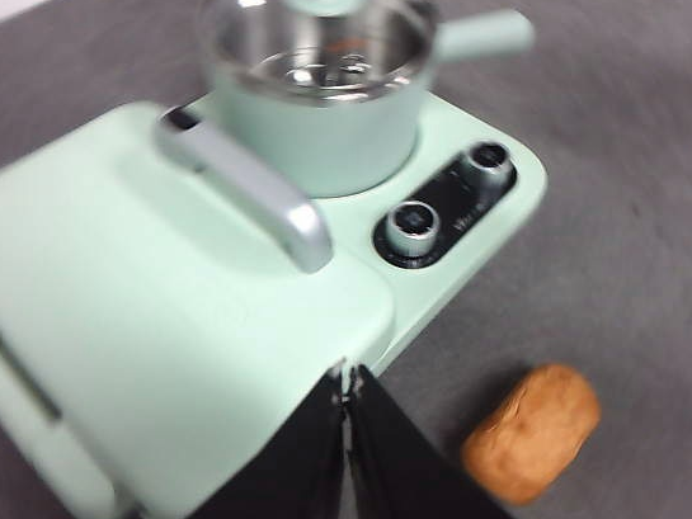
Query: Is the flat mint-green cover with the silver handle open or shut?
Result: Shut
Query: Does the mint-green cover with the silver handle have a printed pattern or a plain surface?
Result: It has a plain, smooth surface with no printed pattern.
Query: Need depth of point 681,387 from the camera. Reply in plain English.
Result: 388 mm or so.
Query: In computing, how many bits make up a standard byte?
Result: Eight bits
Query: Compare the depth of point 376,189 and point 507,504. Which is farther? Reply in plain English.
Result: That would be point 376,189.
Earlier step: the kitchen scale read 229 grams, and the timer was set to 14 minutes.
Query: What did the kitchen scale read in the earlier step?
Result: 229 grams
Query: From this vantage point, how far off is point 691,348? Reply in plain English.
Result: The camera is 405 mm from point 691,348.
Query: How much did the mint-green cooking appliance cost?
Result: Can't tell from the photo
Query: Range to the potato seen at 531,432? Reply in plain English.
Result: About 328 mm from the camera.
